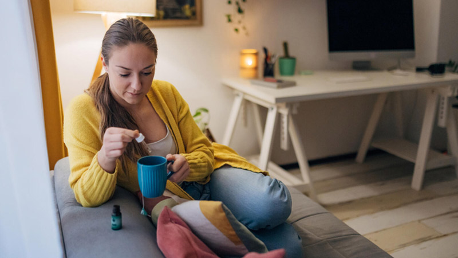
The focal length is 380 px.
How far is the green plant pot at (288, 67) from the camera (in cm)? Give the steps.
Edge pixels: (287, 57), (287, 76)
Physical span ≈ 11.8 cm
Span in pixels = 76 - 57 = 19 px
Depth = focal length · physical span / span in pixels = 380 · 11.8 / 19 = 236.0 cm
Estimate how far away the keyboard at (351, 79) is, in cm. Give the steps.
Edge pixels: (328, 80), (369, 77)
Physical span ≈ 23.7 cm
Span in pixels = √((369 - 328)² + (80 - 77)²) = 41 px
Depth = focal length · physical span / span in pixels = 380 · 23.7 / 41 = 219.7 cm
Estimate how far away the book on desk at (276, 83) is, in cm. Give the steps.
Edge pixels: (250, 80), (294, 85)
Physical span ≈ 24.0 cm
Span in pixels = √((294 - 250)² + (85 - 80)²) = 44 px
Depth = focal length · physical span / span in pixels = 380 · 24.0 / 44 = 207.3 cm
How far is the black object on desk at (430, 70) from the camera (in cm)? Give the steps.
Edge pixels: (415, 70), (445, 69)
Physical span ≈ 18.3 cm
Span in pixels = √((445 - 415)² + (70 - 69)²) = 30 px
Depth = focal length · physical span / span in pixels = 380 · 18.3 / 30 = 231.8 cm
